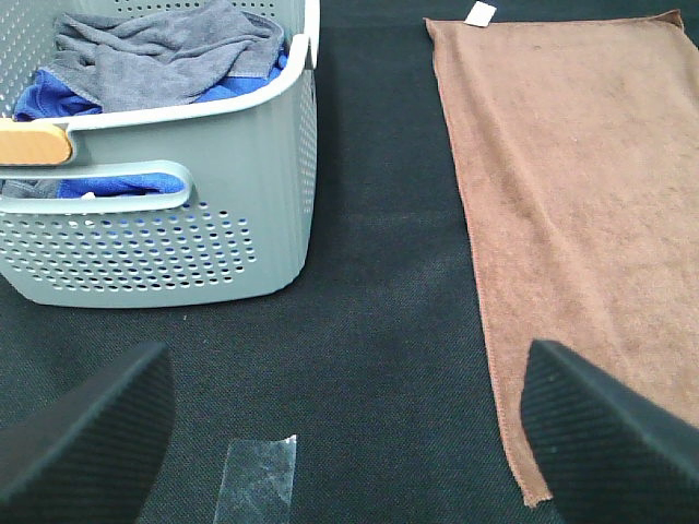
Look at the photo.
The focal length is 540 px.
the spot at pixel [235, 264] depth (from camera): 15 in.
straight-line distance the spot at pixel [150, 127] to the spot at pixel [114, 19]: 16 in.
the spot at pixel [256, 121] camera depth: 11 in.
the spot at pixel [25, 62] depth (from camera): 19 in.
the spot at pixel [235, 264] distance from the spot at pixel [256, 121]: 5 in.
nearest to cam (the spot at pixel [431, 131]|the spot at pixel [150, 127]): The spot at pixel [150, 127].
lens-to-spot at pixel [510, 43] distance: 26 in.
